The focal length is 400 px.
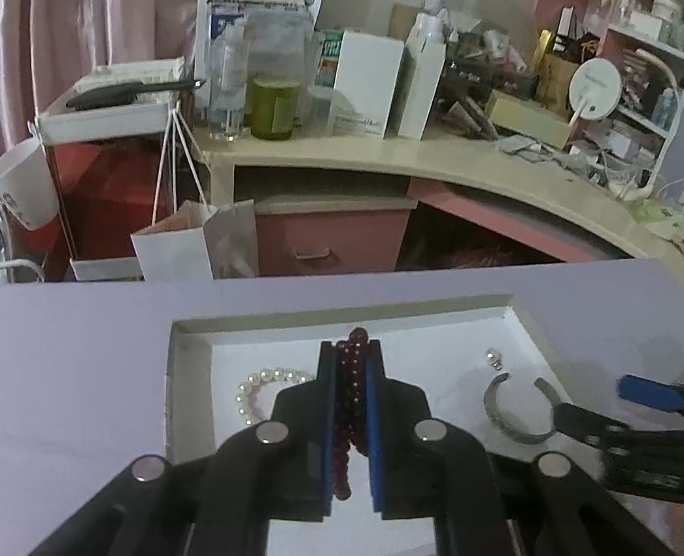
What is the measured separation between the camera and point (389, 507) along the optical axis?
0.063 m

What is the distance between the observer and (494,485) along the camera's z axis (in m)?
0.056

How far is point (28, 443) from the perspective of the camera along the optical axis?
195 millimetres

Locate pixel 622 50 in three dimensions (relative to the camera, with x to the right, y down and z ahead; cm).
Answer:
(74.6, -59.2, 74.3)

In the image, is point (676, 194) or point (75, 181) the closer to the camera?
point (75, 181)

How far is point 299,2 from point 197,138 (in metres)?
0.330

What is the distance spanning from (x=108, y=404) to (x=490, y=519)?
10.58 inches

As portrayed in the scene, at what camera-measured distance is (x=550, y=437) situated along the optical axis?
266 millimetres

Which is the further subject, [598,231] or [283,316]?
[598,231]

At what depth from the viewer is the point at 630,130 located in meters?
0.790

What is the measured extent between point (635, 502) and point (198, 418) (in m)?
0.337

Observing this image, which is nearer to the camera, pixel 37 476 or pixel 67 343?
pixel 37 476

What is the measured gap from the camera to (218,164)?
1.860 ft

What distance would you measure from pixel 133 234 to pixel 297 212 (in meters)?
0.279

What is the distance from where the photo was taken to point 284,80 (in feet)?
1.991

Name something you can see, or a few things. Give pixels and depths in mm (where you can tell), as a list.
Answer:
- curved cream desk (418, 156): 692 mm
- dark red bead bracelet (350, 405)
- pearl bracelet (262, 380)
- paper bag (195, 241): 539 mm
- cuff (509, 418): 277 mm

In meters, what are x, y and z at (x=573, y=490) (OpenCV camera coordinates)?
(0.039, 0.037, 0.053)

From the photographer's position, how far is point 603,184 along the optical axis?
2.522 ft
